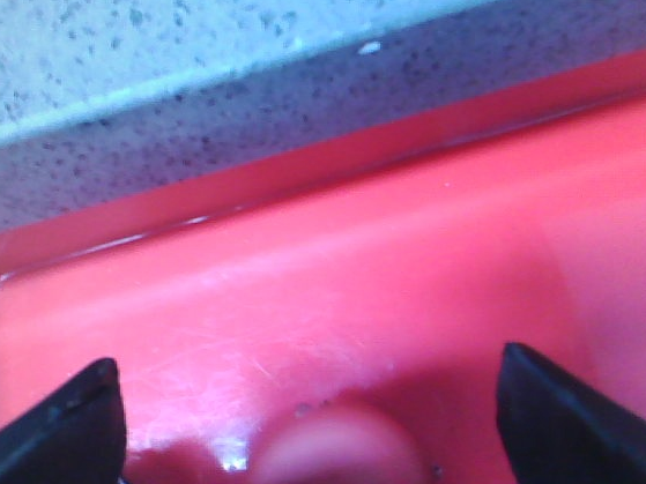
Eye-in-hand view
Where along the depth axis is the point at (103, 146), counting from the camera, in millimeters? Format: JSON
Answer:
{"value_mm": 125}
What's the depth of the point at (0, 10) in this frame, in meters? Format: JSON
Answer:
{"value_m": 0.120}
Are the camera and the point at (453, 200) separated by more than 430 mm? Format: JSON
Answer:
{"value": false}
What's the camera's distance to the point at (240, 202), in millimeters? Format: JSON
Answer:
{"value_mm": 193}
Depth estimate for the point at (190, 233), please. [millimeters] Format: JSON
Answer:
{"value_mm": 199}
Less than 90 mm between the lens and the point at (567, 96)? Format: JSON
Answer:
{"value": false}
